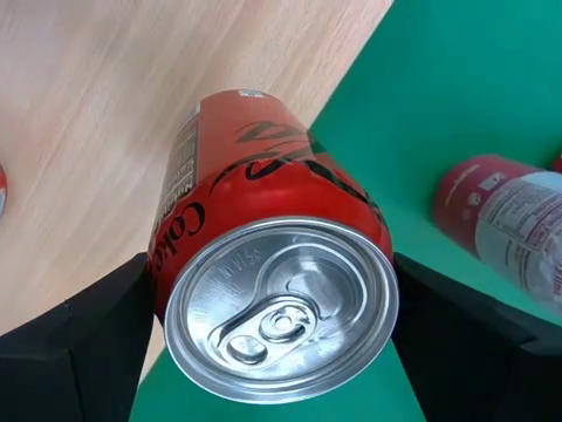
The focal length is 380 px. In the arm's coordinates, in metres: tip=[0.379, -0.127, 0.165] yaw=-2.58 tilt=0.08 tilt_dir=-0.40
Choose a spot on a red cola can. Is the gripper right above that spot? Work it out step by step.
Red cola can: pixel (272, 270)
Where the gripper would land: (276, 275)
Gap right in the image ≈ -0.003 m
Gap up in the image ≈ 0.011 m
Image right, in the arm's axes = (cos(yaw), sin(yaw)) = (cos(-2.58), sin(-2.58)) = (-0.846, -0.533)
Image up, in the arm's axes = (-sin(yaw), cos(yaw)) = (0.533, -0.846)
Move = gap right × image right + gap up × image up = -0.003 × (-0.846, -0.533) + 0.011 × (0.533, -0.846) = (0.008, -0.008) m
New position = tip + move = (0.379, -0.127) + (0.008, -0.008) = (0.387, -0.135) m
Length of the move = √(0.008² + (-0.008)²) = 0.011 m
Lined up (within 0.02 m)? 0.011 < 0.02, so yes
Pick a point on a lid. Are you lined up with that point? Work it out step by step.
Lid: pixel (282, 308)
Where the gripper would land: (276, 275)
Gap right in the image ≈ 0.001 m
Gap up in the image ≈ 0.001 m
Image right, in the arm's axes = (cos(yaw), sin(yaw)) = (cos(-2.58), sin(-2.58)) = (-0.846, -0.533)
Image up, in the arm's axes = (-sin(yaw), cos(yaw)) = (0.533, -0.846)
Move = gap right × image right + gap up × image up = 0.001 × (-0.846, -0.533) + 0.001 × (0.533, -0.846) = (0.000, -0.001) m
New position = tip + move = (0.379, -0.127) + (0.000, -0.001) = (0.379, -0.128) m
Length of the move = √(0.000² + (-0.001)²) = 0.001 m
Lined up (within 0.02 m)? 0.001 < 0.02, so yes
